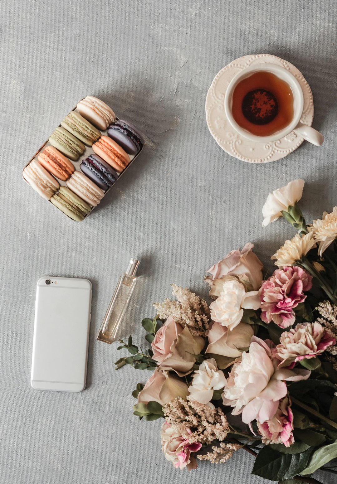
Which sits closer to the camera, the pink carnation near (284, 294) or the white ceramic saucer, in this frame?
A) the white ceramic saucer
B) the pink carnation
B
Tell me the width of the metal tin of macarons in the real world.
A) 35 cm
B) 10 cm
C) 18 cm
B
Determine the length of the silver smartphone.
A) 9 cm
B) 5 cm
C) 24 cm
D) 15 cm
D
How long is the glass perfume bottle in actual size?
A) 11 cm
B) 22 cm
A
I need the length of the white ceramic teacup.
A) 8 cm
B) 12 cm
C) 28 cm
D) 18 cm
B
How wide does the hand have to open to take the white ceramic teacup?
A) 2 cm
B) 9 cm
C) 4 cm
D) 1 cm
B
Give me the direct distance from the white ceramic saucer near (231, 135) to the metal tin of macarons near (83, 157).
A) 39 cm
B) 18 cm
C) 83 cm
B
